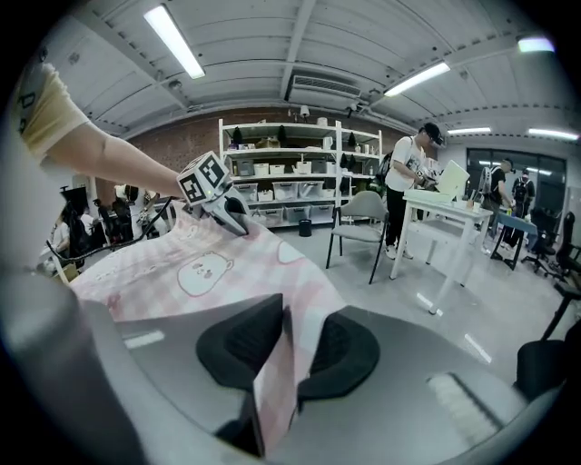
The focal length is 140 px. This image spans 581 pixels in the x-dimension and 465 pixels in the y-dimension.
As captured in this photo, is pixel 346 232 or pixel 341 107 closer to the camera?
pixel 346 232

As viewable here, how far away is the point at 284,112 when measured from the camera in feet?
7.58

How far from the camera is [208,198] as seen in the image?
23.0 centimetres

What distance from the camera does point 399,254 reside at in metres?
1.03

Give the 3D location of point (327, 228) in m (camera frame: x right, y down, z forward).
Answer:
(0.665, -0.002, 2.607)

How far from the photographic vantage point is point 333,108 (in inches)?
90.88

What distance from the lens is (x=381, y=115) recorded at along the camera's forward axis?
87.30 inches

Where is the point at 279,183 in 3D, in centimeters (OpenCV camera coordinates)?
(-22.3, -71.3, 210.9)

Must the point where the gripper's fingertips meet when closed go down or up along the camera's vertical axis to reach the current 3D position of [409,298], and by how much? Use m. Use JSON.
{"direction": "down", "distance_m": 0.541}

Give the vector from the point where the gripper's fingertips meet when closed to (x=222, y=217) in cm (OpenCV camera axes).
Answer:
(-14.7, -7.7, 17.2)

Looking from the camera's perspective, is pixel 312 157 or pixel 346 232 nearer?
pixel 346 232

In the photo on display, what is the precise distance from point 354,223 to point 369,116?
2.52 metres

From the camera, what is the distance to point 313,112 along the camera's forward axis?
2344mm

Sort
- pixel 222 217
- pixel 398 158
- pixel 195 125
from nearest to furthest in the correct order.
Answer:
pixel 222 217
pixel 398 158
pixel 195 125

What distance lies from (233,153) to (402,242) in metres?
2.47

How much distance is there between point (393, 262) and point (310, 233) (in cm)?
130.8

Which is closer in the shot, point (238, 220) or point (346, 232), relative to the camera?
point (238, 220)

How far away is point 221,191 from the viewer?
10.82 inches

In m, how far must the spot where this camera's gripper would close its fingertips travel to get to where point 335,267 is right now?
1.45

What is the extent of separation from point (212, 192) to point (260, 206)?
2.18m

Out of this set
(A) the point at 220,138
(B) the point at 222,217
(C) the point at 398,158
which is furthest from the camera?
(A) the point at 220,138

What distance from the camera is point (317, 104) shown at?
221.8cm

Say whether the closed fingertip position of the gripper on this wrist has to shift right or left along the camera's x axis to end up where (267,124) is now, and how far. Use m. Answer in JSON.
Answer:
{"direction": "left", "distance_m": 0.399}

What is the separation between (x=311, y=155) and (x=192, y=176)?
264.1 cm

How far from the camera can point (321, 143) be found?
2.61m

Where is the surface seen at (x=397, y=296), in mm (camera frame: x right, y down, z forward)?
(887, 581, 925)

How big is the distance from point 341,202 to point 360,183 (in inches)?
21.74
